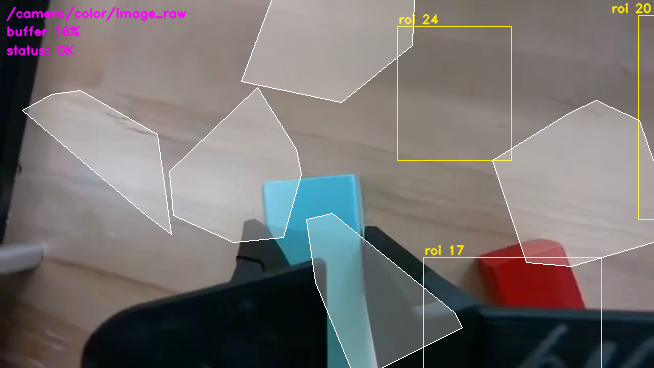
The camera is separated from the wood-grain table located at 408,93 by 12.6 centimeters.
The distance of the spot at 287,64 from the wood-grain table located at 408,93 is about 4.9 centimeters.
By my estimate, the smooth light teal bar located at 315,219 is 10.2 centimeters from the camera.
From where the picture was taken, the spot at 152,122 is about 14.1 centimeters away.
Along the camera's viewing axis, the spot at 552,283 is 10.7 centimeters out.
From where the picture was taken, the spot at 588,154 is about 11.8 centimeters away.
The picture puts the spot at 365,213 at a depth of 12.9 centimeters.
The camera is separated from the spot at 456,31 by 12.3 centimeters.
